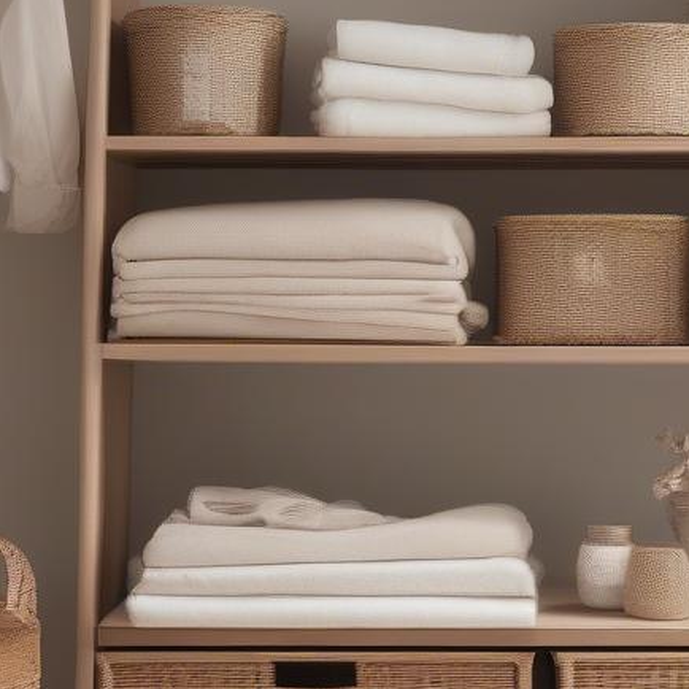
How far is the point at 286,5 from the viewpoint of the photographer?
304 centimetres

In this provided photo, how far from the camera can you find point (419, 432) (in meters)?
3.01

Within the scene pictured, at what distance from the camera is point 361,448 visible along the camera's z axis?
302 centimetres

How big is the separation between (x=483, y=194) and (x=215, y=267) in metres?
0.55

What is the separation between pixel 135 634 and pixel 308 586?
10.2 inches

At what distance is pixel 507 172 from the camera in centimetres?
300

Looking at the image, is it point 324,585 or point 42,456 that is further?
point 42,456

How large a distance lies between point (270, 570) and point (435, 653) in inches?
10.3

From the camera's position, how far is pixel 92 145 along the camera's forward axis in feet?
8.84

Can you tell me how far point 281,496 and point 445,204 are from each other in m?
0.60

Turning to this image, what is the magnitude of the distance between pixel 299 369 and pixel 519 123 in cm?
61

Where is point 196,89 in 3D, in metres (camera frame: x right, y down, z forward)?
(-0.22, -0.38, 2.72)

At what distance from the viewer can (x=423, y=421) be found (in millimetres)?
3012

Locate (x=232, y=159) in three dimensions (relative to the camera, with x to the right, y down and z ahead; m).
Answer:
(-0.17, -0.29, 2.87)

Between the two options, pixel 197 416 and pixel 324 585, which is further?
pixel 197 416

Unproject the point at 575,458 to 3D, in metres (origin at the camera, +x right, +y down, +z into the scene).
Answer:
(0.38, 0.19, 2.99)

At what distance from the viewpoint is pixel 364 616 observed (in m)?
2.59

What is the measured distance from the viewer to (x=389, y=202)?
2669mm

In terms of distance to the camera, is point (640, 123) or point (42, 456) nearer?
point (640, 123)

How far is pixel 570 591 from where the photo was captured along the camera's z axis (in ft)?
9.32

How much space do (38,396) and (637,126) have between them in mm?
1114
